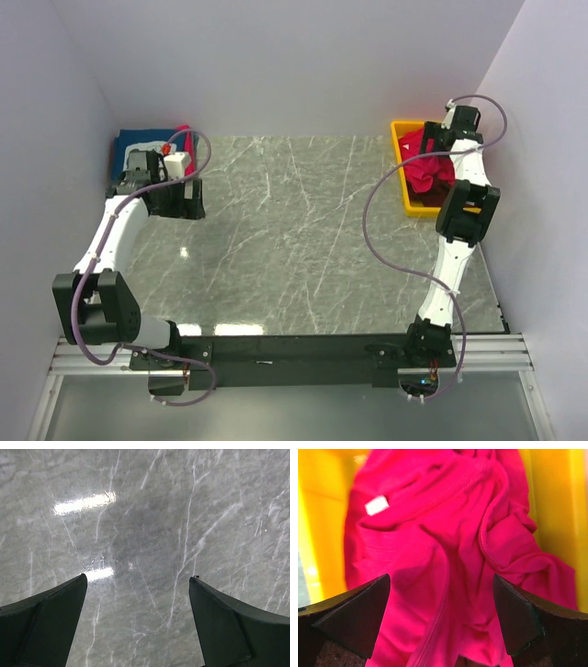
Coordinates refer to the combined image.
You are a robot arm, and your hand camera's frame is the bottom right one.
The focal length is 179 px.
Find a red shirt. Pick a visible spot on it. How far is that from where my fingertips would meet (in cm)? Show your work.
Where the fingertips would meet: pixel (440, 579), depth ≈ 14.9 cm
Red shirt: pixel (447, 539), depth ≈ 17.3 cm
Ahead = object depth - fingertip depth = 17.3 - 14.9 = 2.4 cm
Right of the fingertips ≈ 0.6 cm
Down from the fingertips ≈ -3.5 cm
Distance = sqrt(ahead^2 + right^2 + down^2) = sqrt(2.4^2 + 0.6^2 + (-3.5)^2) = 4.3 cm
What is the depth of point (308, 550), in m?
0.15
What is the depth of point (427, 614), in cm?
15.8
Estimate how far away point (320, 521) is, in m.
0.17
